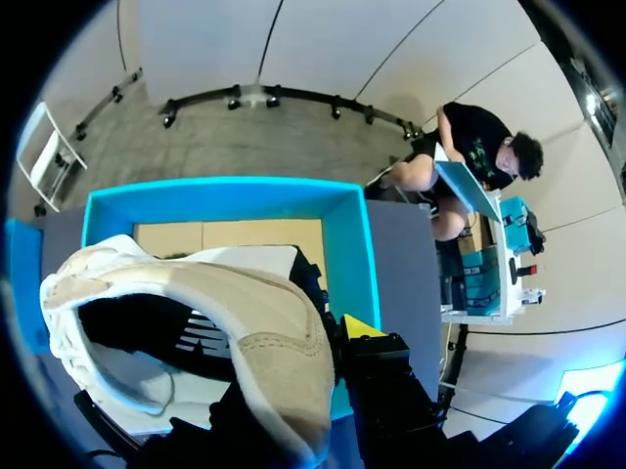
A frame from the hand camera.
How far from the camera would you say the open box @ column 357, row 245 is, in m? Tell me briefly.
Along the camera's viewing axis, the open box @ column 357, row 245 is 0.265 m out.
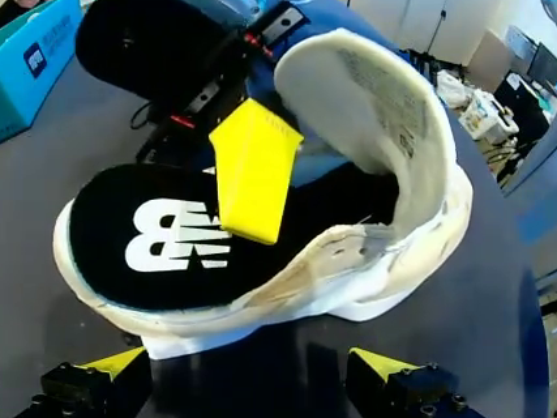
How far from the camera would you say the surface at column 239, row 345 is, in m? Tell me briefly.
Along the camera's viewing axis, the surface at column 239, row 345 is 0.173 m out.
